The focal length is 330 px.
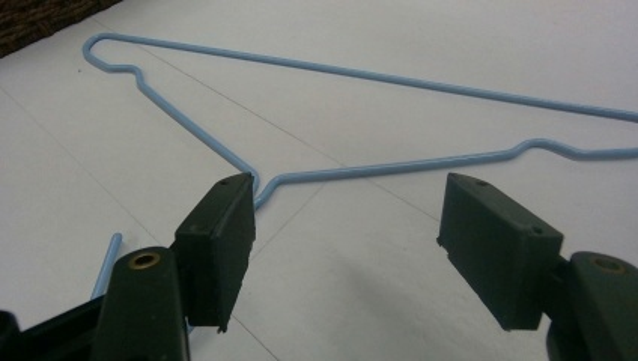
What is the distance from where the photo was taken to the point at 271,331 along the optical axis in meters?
0.133

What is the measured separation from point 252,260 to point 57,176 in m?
0.131

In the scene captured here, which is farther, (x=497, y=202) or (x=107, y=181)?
(x=107, y=181)

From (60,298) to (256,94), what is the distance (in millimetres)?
154

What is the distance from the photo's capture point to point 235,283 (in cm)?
7.8

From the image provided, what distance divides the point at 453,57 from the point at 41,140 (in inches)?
11.07

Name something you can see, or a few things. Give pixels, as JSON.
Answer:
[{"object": "blue wire hanger", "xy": [361, 75]}]

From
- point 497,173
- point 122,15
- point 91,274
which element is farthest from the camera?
point 122,15

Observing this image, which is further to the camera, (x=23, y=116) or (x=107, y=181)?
(x=23, y=116)

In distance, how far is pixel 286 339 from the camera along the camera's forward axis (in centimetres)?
13.1

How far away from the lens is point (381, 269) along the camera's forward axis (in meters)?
0.146

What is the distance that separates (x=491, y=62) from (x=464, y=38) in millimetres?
33

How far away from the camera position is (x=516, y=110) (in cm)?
20.1

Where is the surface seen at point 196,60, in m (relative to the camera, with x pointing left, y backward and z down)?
(0.093, -0.247, -0.090)

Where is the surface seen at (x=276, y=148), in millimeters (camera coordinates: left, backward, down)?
(25, -192, -19)

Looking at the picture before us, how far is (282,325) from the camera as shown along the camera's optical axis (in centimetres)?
13.5

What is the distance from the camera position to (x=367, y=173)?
0.580 feet

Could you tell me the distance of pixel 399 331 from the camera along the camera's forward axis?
5.15 inches
